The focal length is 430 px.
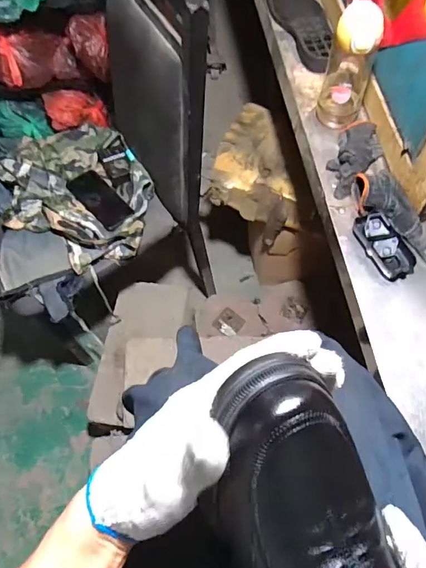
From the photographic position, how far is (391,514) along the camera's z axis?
0.277 meters

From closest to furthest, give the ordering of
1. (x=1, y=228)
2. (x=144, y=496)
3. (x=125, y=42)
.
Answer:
1. (x=144, y=496)
2. (x=125, y=42)
3. (x=1, y=228)

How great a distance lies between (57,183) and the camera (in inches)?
39.50

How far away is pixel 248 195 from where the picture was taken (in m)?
1.084

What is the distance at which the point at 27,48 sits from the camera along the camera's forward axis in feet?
4.195

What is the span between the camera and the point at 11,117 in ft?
4.785

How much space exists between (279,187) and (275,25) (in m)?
0.342

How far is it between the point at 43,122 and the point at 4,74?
0.214 metres

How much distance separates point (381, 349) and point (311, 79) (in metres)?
0.551

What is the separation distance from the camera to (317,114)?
0.805 meters

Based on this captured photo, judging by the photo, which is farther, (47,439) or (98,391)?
(47,439)

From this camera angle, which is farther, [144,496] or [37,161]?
[37,161]

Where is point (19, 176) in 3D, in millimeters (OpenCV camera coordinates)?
(-435, -243, 994)

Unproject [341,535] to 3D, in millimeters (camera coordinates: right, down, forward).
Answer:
(76, 150, 248)

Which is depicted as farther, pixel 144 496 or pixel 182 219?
pixel 182 219

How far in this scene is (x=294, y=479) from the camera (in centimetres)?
27.2

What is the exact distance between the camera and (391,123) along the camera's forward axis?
2.300ft

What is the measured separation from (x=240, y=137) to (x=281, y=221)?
0.272m

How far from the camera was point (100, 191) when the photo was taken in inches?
62.48

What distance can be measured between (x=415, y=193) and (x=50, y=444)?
1.133 meters

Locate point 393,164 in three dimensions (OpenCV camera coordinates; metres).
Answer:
(0.306, -0.202, 0.717)

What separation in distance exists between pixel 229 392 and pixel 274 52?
0.866 m

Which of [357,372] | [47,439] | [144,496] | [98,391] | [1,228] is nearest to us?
[144,496]
